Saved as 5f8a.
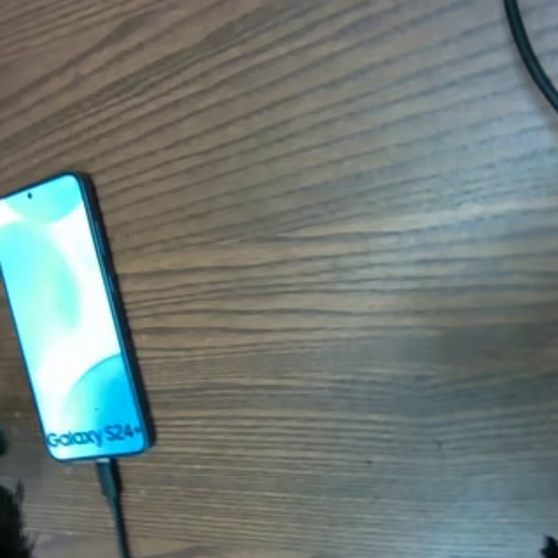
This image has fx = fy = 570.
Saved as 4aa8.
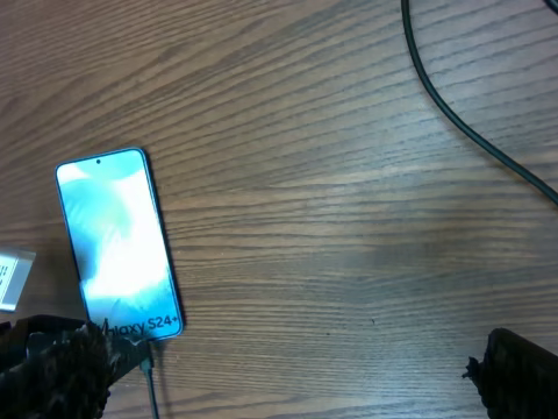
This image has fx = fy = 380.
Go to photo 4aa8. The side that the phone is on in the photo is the left.
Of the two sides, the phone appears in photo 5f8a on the left.
